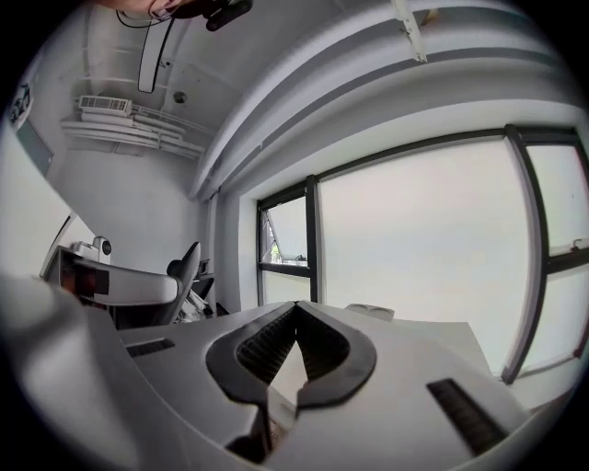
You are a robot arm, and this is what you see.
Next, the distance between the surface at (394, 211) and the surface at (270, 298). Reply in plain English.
~1650 millimeters
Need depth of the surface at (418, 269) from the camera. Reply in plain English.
Approximately 706 millimeters.
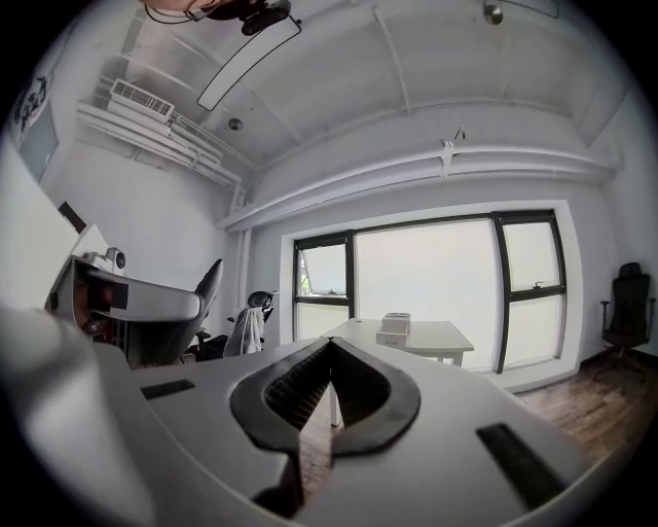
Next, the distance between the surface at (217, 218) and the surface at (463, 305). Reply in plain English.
~3594 millimeters
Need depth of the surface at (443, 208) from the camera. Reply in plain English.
Approximately 1228 millimeters.
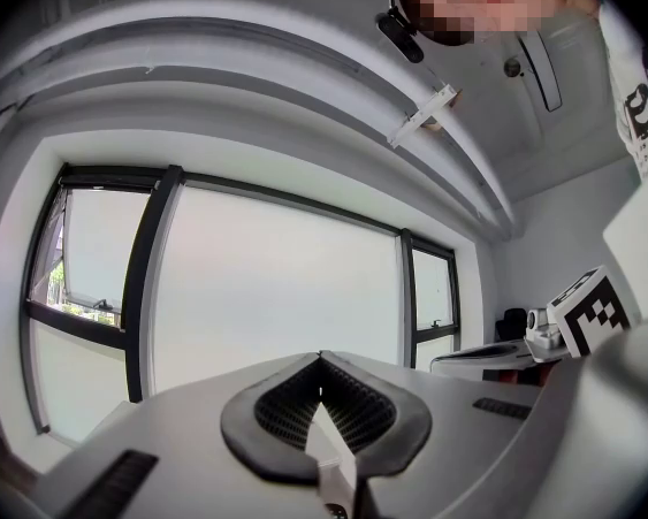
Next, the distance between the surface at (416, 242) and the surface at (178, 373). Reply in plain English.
~1859 millimeters
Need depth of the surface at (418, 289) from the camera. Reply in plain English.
Approximately 1393 millimeters.
